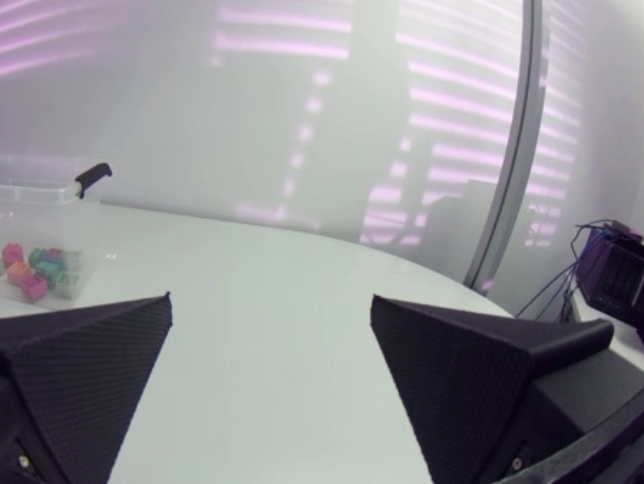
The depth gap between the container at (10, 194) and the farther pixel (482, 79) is 0.53 m.
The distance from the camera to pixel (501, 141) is 0.84 m.
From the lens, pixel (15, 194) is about 0.23 m away.
